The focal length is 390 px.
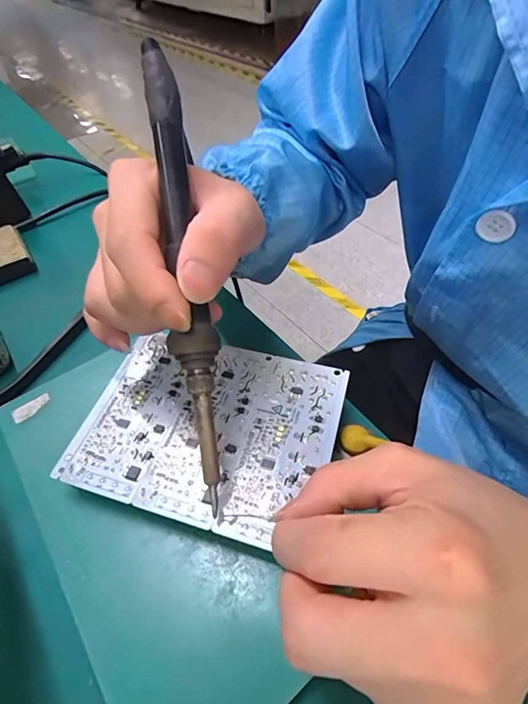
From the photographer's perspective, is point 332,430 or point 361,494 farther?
point 332,430

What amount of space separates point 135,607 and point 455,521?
145mm

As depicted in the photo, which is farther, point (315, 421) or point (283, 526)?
point (315, 421)

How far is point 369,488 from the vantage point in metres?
0.15

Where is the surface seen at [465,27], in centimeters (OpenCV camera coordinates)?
(11.5, -18.6, 22.5)

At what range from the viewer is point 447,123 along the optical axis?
26.7 cm

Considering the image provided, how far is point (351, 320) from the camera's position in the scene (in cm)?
131.1

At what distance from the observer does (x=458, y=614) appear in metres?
0.10

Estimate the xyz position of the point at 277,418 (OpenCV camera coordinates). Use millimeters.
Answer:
(8, 36, 215)

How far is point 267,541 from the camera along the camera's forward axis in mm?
176

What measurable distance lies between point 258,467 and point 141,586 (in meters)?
0.07

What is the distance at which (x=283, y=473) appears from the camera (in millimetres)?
197

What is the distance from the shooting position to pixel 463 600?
105 mm

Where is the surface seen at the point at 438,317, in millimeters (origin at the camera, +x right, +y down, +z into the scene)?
(139, -28, 314)

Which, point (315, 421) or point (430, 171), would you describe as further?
point (430, 171)

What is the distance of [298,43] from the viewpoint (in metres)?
0.30

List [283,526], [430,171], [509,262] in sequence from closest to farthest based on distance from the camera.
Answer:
[283,526] < [509,262] < [430,171]

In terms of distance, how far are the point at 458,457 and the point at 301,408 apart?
0.23 m

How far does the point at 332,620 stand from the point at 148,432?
0.433 feet

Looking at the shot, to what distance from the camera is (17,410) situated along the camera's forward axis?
0.25m

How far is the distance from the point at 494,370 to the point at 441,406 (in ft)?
0.31

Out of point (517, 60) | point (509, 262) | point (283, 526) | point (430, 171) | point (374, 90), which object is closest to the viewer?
point (283, 526)

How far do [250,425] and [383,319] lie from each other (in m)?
0.34
